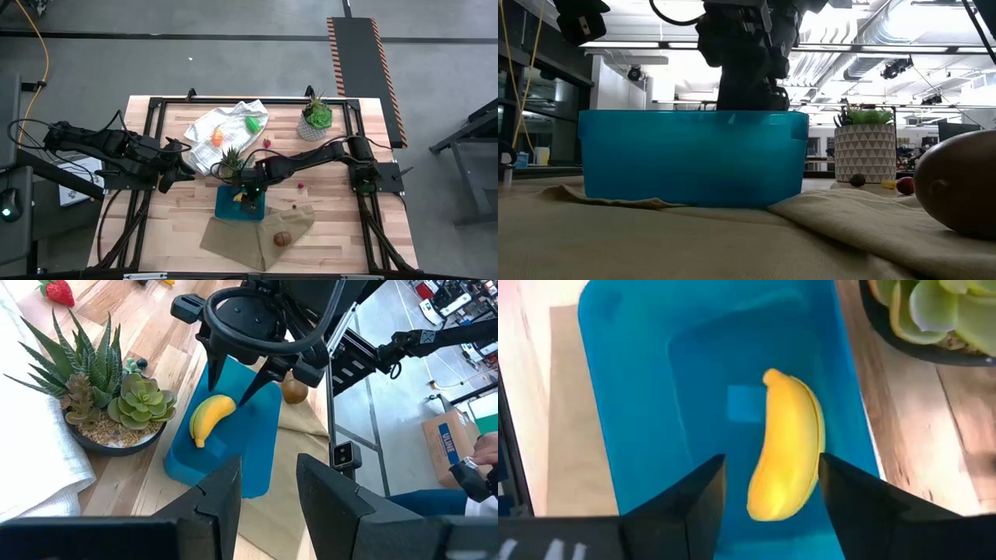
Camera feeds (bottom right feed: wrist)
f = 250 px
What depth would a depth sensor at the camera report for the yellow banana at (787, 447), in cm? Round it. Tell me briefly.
Depth: 14 cm.
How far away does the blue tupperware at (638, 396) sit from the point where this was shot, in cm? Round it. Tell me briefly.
Roughly 16 cm.
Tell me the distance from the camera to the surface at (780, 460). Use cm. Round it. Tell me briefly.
Around 14 cm.
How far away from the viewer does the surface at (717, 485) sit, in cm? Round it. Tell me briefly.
Close to 9 cm.
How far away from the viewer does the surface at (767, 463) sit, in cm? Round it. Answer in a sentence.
It's roughly 14 cm from the lens.
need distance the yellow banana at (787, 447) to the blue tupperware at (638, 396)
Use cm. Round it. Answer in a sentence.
My estimate is 10 cm.
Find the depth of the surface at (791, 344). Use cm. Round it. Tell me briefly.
Roughly 17 cm from the viewpoint.
